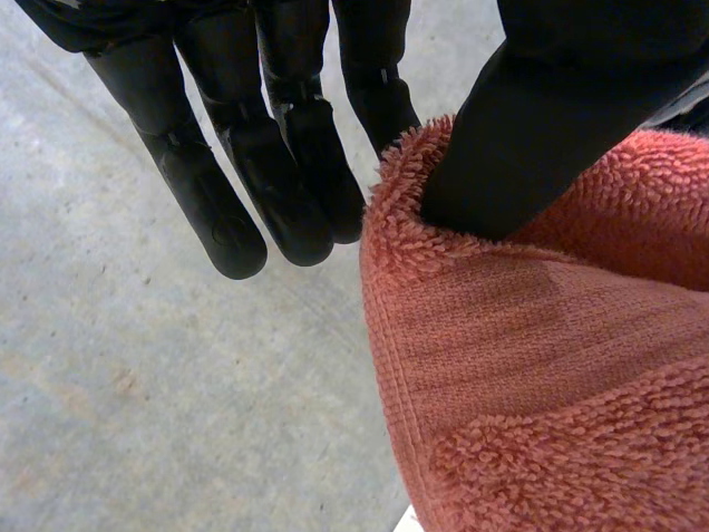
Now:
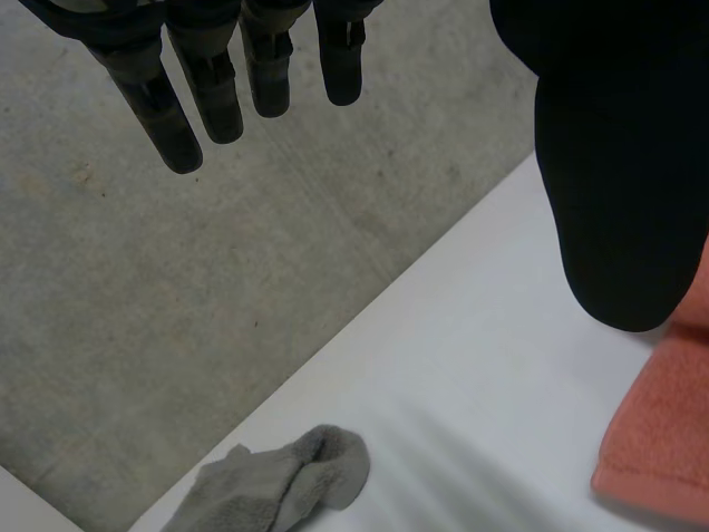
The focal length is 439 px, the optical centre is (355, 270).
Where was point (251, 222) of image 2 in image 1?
[298, 393]
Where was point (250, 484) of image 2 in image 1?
out of view
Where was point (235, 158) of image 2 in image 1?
[272, 332]
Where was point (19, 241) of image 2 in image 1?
[65, 467]
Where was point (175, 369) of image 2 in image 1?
out of view
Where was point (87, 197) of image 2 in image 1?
[131, 404]
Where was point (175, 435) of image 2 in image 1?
out of view
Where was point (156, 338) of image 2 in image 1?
out of view
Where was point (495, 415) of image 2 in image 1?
out of view
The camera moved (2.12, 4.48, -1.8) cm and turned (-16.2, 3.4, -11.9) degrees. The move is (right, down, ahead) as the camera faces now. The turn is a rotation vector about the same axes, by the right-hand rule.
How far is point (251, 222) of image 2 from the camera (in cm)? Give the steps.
Same point in image 1: (298, 393)
Lens distortion: small
With the camera's turn undone = (298, 393) rotated by (16.2, -3.4, 11.9) degrees = (263, 251)
Parallax in y = 251 - 222 = 29 px
Pixels from centre = 251 - 270 = -19 px
Depth = (focal length · move down - pixels from centre · move ahead) / parallax = (439 · 4.48 - (-19) · (-1.8)) / 29 = (1966.72 - 34.2) / 29 = 1932.52 / 29 = 66.6 cm
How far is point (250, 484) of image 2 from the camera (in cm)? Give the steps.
Same point in image 1: out of view, so can't triangulate
Depth by eye ≈ 37.3 cm
